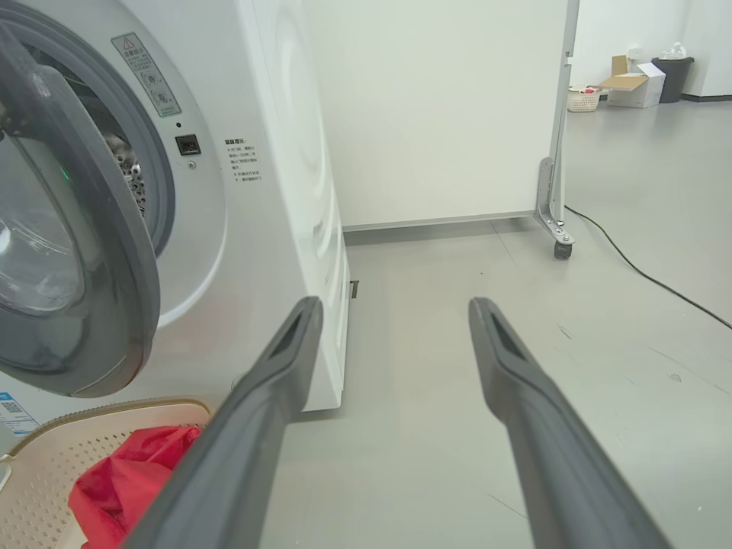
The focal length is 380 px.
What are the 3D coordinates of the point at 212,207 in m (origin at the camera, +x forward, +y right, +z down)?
(0.455, -0.182, -0.078)

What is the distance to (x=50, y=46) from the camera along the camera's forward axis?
369mm

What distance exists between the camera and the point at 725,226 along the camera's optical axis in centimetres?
101.7

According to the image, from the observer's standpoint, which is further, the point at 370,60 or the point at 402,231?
the point at 402,231

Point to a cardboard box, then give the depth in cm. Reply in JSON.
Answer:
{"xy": [630, 85], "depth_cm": 254.4}

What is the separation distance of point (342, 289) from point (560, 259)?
60.0 centimetres

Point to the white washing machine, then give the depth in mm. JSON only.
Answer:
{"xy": [274, 152], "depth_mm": 414}

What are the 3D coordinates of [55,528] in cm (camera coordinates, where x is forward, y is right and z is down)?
(48.8, -43.6, 35.3)

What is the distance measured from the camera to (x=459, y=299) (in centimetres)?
89.0

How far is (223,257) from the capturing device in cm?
46.6

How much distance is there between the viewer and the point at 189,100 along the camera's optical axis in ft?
1.307

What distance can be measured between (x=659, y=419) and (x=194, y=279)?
724 mm

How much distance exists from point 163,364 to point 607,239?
113.1cm

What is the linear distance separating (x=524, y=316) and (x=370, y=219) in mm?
532

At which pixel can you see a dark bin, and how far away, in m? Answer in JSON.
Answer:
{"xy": [672, 75], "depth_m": 2.492}

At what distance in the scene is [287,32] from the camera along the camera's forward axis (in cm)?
56.0

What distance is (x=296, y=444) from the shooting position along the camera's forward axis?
600mm

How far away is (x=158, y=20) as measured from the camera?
356 millimetres

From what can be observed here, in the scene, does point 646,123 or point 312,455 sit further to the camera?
point 646,123

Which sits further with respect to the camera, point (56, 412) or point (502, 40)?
point (502, 40)
